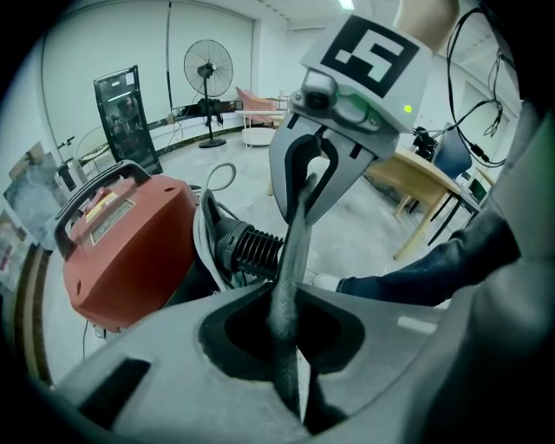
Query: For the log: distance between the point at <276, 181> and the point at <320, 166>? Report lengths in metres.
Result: 1.319
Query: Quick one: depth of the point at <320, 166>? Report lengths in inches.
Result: 50.1
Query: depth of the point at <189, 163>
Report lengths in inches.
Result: 47.8
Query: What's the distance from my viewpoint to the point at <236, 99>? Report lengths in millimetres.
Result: 2149
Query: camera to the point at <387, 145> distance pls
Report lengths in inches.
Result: 3.2
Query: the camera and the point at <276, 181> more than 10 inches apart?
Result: No
